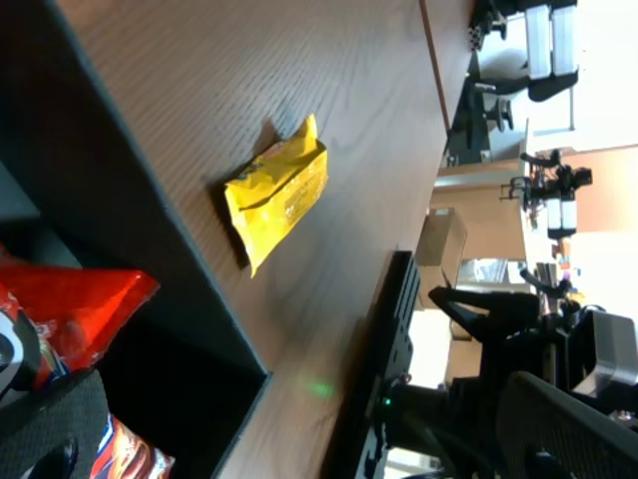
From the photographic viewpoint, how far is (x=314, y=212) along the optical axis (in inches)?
14.87

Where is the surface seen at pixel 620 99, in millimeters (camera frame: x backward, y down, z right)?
(-3146, -997, 2134)

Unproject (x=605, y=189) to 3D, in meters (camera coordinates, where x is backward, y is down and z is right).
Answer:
(-3.518, -0.396, 2.272)

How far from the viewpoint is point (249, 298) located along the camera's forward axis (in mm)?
299

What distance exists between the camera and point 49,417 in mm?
75

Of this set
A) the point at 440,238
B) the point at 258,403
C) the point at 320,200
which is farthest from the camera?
the point at 440,238

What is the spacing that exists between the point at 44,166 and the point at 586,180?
2148mm

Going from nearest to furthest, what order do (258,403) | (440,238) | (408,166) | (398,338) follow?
(258,403)
(398,338)
(408,166)
(440,238)

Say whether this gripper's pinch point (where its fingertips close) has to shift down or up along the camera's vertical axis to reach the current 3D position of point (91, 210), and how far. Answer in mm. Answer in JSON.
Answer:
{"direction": "up", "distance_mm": 44}

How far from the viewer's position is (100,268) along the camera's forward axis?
0.580 feet

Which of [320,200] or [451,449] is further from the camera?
[320,200]

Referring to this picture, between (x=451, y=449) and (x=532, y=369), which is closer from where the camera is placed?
(x=451, y=449)

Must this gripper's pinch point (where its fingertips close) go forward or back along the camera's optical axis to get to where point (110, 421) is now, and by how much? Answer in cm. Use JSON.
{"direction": "forward", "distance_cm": 1.9}

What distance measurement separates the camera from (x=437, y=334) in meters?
3.270

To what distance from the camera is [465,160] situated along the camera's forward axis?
3628mm

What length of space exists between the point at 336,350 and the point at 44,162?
31.9 cm

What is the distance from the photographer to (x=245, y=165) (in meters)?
0.294

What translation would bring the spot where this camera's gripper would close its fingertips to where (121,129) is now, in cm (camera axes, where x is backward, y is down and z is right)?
(-2.5, -6.5, -5.1)

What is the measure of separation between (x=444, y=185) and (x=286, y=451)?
2.811 meters

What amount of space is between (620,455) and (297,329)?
0.986 ft

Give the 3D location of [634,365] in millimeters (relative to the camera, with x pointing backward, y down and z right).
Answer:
(-242, 69, 172)

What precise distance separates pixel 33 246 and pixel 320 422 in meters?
0.295

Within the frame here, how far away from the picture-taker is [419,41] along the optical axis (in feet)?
2.150

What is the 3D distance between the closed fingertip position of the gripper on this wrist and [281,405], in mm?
255

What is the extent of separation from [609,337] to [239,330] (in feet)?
0.717

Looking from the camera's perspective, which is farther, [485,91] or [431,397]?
[485,91]

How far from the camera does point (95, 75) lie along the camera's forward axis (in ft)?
0.369
